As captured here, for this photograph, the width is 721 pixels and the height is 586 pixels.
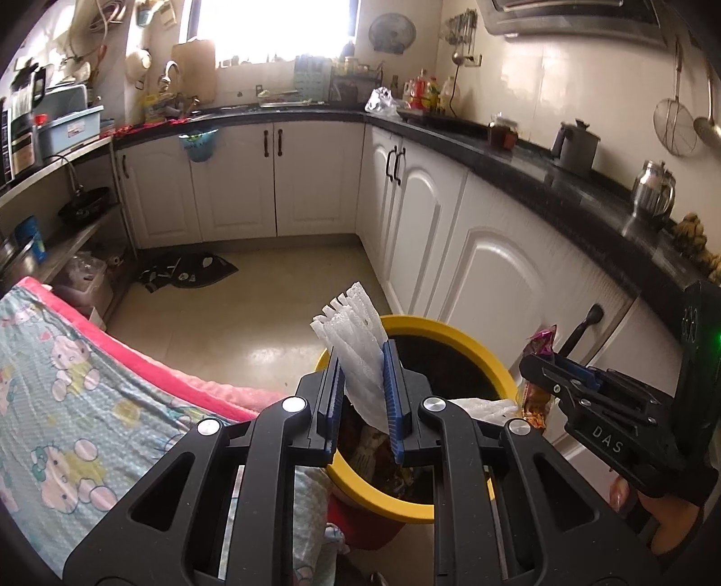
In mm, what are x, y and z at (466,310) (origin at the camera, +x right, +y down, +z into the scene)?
(220, 48, 544)

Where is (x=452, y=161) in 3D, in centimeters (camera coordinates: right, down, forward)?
(20.2, -27.3, 53.9)

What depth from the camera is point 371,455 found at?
0.400m

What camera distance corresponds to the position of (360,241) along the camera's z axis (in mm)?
1532

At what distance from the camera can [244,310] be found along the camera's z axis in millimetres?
1100

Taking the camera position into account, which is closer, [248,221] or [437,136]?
[437,136]

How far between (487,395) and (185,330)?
1.089 metres

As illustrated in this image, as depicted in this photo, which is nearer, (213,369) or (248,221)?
(213,369)

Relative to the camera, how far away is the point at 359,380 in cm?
11.3

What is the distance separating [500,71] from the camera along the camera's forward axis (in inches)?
35.11

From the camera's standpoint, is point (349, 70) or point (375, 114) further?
point (349, 70)

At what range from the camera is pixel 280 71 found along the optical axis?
1.273 m

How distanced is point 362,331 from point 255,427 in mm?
63

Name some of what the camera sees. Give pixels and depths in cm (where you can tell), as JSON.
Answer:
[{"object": "beige floor", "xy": [279, 288], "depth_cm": 123.3}, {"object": "yellow-rimmed bin", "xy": [432, 327], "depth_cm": 38.7}, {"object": "white foam net sleeve", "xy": [355, 356]}]

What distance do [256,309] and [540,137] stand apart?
137.3 cm

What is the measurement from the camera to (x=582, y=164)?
0.564 metres

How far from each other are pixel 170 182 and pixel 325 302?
38.33 inches

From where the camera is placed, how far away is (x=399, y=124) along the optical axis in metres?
0.705
